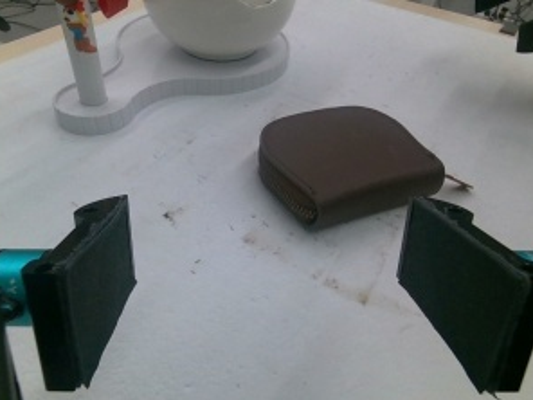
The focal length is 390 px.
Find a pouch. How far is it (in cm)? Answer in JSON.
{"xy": [344, 164], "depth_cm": 23.6}
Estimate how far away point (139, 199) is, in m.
0.242
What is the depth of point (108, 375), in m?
0.164
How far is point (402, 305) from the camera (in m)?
0.200
